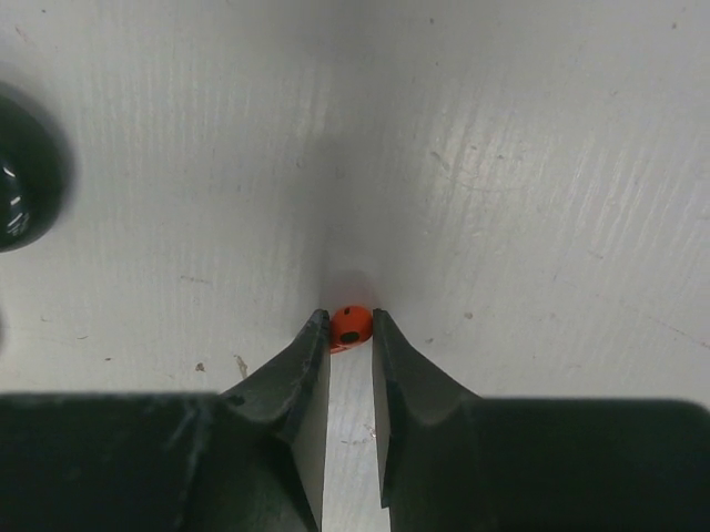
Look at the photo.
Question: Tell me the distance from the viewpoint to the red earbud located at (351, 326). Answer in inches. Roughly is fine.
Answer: 6 in

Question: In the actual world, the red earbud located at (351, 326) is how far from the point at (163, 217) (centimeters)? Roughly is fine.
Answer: 7 cm

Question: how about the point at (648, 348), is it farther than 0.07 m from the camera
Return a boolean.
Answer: true

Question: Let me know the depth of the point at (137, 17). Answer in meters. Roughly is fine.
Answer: 0.12 m

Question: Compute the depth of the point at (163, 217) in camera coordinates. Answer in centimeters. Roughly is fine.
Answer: 14 cm

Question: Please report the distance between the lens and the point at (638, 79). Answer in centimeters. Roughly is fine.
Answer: 12 cm

